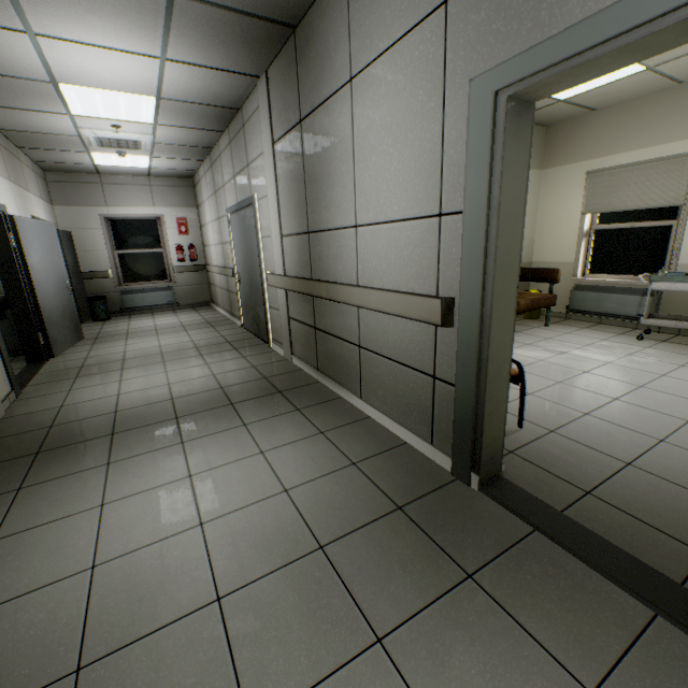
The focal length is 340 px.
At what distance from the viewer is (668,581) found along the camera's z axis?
1464 millimetres

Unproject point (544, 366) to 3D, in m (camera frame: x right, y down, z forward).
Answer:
(2.35, 0.26, 4.03)

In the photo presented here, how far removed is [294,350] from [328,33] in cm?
315

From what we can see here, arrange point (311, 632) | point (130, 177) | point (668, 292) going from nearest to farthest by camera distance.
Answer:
point (311, 632) < point (668, 292) < point (130, 177)

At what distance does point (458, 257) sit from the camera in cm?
192

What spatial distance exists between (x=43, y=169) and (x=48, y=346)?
4.70m

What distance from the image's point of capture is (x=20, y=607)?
151cm

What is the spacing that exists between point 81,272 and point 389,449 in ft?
29.2

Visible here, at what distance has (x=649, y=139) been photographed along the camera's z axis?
16.0 ft

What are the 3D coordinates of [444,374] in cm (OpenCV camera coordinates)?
(64, 19, 218)

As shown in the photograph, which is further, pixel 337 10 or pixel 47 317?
pixel 47 317

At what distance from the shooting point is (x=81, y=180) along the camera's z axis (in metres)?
7.78

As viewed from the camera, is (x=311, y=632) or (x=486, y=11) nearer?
(x=311, y=632)

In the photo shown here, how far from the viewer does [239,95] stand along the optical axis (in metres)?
4.21

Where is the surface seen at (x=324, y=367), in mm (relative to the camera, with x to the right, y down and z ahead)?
(-218, 253, 3771)

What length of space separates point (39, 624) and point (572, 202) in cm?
769

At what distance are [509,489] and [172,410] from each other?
2959 mm

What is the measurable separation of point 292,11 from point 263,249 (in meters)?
2.58

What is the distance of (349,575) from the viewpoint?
1584 millimetres

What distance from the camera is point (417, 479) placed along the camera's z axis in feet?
7.22

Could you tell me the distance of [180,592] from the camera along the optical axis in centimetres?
154

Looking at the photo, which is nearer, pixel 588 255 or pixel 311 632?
pixel 311 632

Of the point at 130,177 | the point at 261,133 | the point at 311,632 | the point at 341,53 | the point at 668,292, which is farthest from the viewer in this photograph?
the point at 130,177
